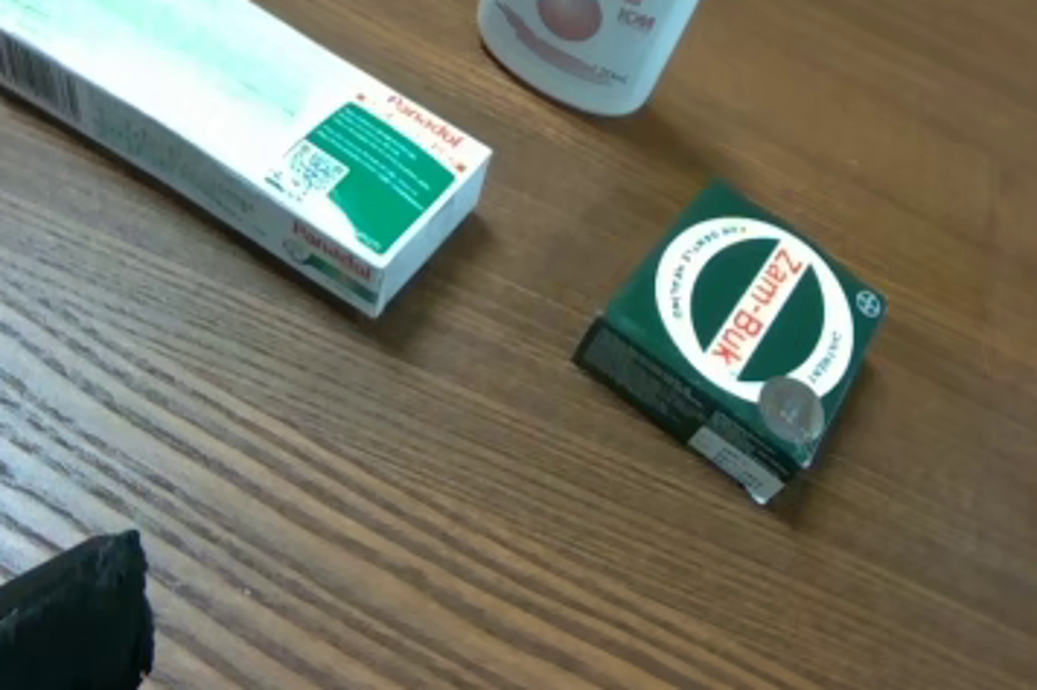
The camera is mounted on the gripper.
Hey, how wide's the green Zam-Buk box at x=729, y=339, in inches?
2.4
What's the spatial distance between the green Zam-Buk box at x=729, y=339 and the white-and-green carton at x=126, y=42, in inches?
6.6
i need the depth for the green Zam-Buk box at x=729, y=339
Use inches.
9.4
